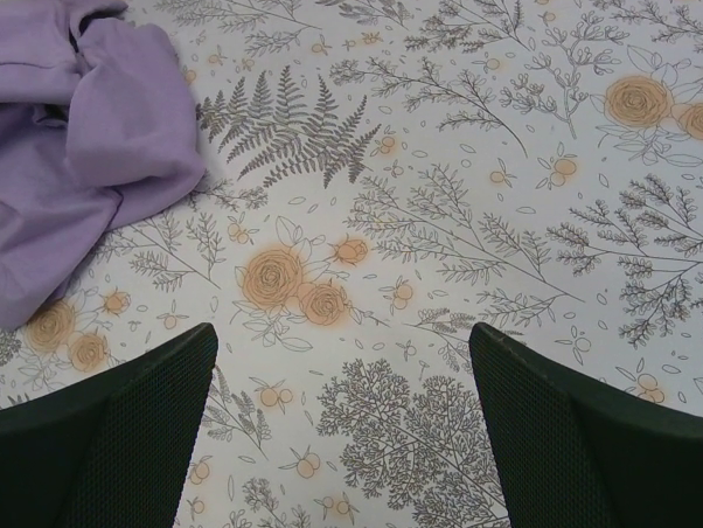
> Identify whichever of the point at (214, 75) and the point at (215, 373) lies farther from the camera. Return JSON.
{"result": "point at (214, 75)"}
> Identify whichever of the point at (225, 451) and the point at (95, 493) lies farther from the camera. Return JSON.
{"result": "point at (225, 451)"}
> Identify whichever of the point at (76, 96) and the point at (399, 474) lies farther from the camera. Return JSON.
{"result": "point at (76, 96)"}
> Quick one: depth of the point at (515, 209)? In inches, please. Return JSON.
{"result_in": 11}
